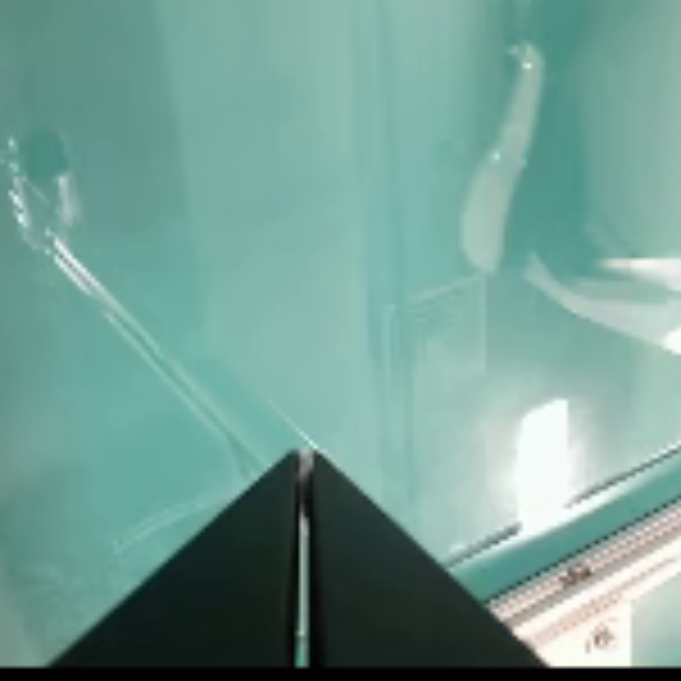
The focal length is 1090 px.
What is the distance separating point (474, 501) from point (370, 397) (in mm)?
82

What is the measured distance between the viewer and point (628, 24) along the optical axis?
1.187ft

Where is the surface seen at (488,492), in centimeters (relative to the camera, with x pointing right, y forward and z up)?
(5.8, 43.1, -5.9)

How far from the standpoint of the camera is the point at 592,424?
17.32 inches

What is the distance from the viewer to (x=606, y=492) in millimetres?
468

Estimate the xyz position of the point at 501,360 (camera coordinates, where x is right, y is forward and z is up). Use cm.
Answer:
(5.8, 39.8, -0.7)

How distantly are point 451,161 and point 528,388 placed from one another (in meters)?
0.105

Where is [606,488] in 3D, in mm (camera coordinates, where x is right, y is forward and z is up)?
(112, 467, -62)

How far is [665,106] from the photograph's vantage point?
0.385m

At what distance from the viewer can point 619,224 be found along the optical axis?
0.399m

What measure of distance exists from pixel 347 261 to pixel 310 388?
0.148 ft

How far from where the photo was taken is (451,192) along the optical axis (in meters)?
0.352

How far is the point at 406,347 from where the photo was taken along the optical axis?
0.371m

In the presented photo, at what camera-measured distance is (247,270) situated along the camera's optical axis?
1.067 ft

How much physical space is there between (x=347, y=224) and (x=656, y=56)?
12.8 centimetres

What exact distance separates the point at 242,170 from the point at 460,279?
0.096 meters

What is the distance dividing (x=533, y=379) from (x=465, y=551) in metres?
0.076

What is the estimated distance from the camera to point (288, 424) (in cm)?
36.0
